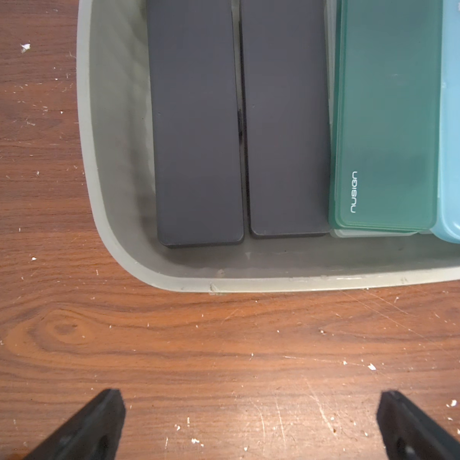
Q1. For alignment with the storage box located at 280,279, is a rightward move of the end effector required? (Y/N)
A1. Y

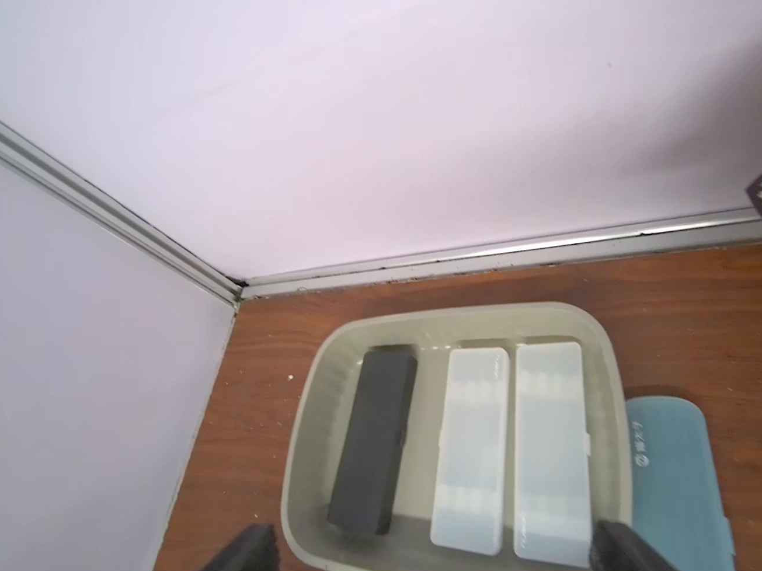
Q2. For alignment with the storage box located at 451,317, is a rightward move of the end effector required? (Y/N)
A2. Y

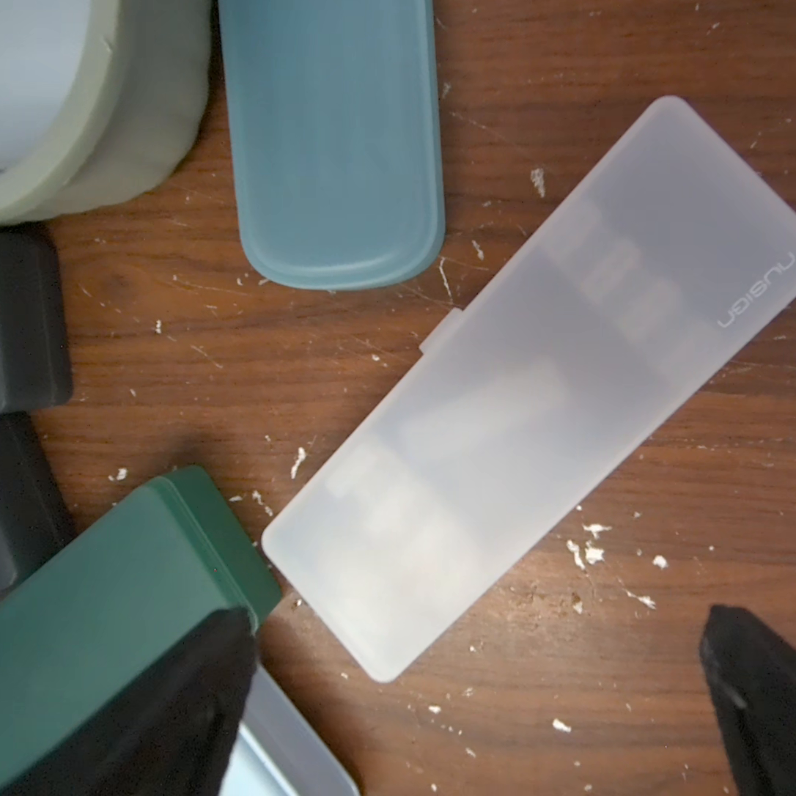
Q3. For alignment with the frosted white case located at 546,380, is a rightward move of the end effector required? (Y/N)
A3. Y

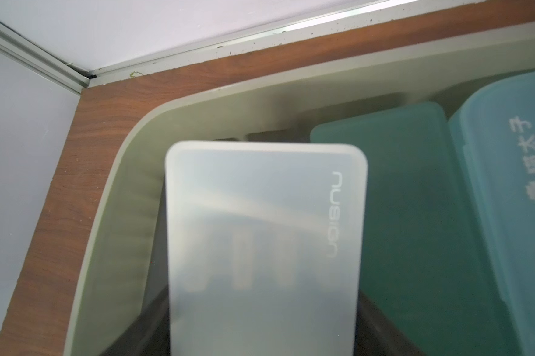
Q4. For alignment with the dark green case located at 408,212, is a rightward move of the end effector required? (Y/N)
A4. Y

